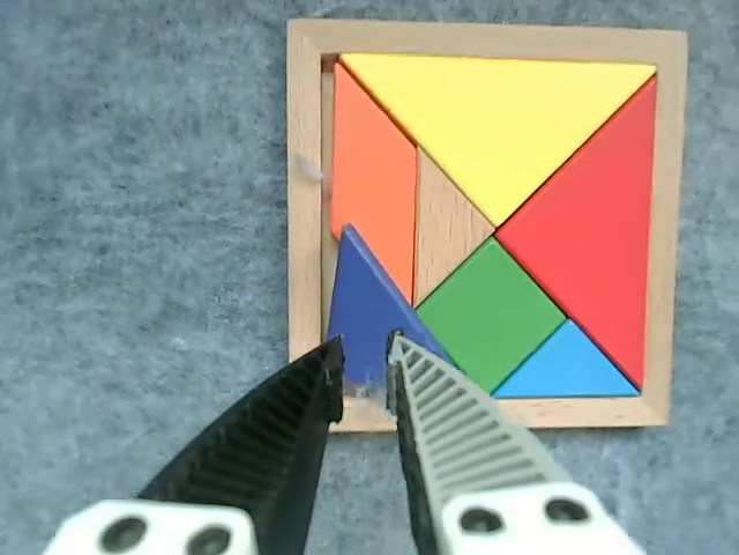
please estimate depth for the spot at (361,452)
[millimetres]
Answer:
It's about 170 millimetres away.
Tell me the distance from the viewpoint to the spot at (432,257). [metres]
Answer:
Close to 0.157 metres.
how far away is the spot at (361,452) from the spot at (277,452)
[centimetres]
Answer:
Best guess: 8.3 centimetres.
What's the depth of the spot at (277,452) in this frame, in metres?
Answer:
Its depth is about 0.092 metres.
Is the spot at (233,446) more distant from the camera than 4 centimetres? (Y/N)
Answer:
Y
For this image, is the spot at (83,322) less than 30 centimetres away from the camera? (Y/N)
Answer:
Y
